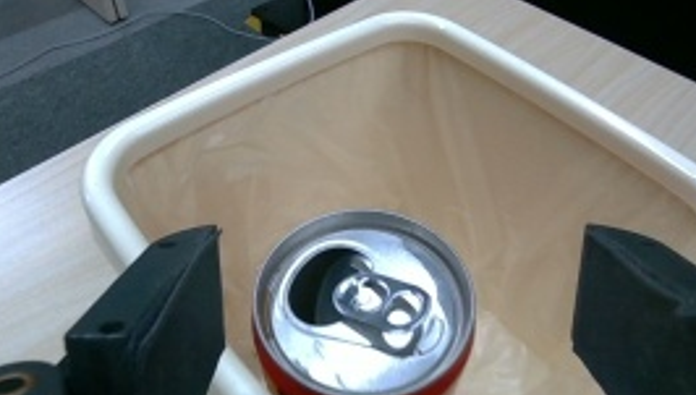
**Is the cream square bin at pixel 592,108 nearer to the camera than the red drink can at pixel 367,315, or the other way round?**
The red drink can is closer.

